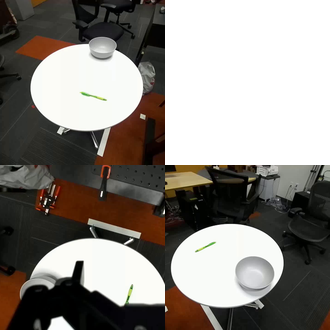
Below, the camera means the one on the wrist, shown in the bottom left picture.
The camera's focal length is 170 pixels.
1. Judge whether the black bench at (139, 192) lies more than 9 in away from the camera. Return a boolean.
true
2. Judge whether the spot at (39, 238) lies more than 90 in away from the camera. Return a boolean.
false
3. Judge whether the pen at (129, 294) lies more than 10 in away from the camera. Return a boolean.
true
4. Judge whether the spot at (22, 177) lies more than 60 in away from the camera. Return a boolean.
false
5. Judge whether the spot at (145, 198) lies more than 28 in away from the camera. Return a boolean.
false
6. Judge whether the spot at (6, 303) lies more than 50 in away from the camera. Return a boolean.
true
